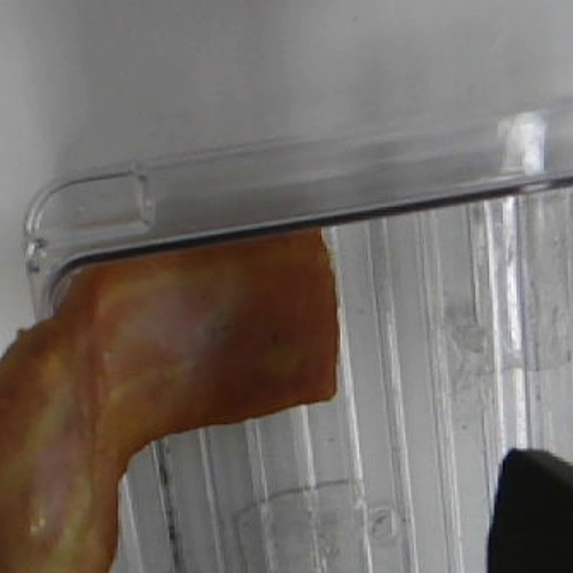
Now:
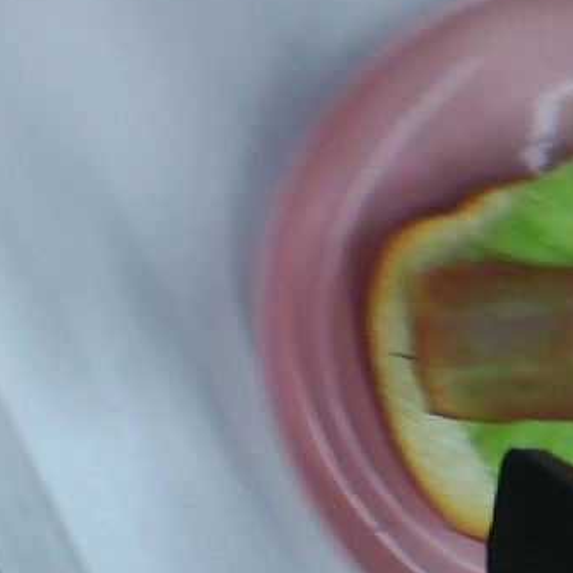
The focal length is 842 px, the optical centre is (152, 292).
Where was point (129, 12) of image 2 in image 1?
out of view
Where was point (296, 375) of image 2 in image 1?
out of view
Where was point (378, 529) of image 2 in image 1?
out of view
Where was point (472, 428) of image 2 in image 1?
out of view
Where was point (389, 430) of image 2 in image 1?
out of view
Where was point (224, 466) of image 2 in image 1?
out of view
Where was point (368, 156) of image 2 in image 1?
out of view
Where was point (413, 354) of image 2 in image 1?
out of view
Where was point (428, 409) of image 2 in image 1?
out of view
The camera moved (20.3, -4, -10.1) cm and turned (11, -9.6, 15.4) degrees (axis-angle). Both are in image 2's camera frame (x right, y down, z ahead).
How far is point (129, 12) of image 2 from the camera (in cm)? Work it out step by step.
Same point in image 1: out of view, so can't triangulate
Estimated depth ≈ 26.9 cm
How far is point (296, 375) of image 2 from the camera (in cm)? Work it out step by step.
Same point in image 1: out of view, so can't triangulate
Estimated depth ≈ 25.4 cm
